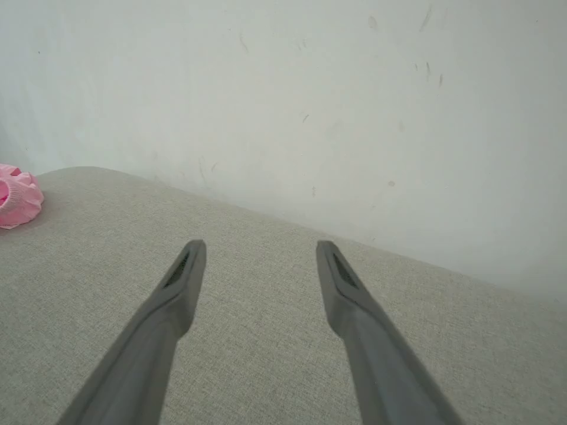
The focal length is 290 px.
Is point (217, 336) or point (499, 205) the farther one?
point (499, 205)

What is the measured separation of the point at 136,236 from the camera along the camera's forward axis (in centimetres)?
34.2

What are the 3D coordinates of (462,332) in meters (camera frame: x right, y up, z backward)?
(0.159, -0.107, -0.268)

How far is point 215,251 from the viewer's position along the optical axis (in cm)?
33.3

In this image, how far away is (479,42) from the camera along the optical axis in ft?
1.114

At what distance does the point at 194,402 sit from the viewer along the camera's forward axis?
0.188 metres

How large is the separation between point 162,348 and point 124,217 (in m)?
0.371

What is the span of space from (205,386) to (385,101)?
1.310ft

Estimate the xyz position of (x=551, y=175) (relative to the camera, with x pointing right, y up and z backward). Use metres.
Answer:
(0.331, 0.046, -0.371)

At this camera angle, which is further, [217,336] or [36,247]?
[36,247]

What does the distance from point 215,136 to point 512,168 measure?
47.7cm

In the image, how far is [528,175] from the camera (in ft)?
1.253

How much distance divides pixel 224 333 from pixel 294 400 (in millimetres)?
74

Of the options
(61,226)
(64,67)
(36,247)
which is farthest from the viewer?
(64,67)

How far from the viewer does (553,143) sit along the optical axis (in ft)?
1.165

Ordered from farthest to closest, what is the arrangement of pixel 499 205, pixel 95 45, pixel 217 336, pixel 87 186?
pixel 95 45 → pixel 87 186 → pixel 499 205 → pixel 217 336

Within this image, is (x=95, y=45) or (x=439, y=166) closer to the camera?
(x=439, y=166)

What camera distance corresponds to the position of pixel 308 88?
44.9 cm

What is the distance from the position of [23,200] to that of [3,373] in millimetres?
239

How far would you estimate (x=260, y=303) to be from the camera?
0.268 m

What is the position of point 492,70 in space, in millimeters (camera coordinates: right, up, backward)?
(243, 166, -347)

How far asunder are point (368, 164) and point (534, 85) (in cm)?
21.2

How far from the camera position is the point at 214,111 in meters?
0.546
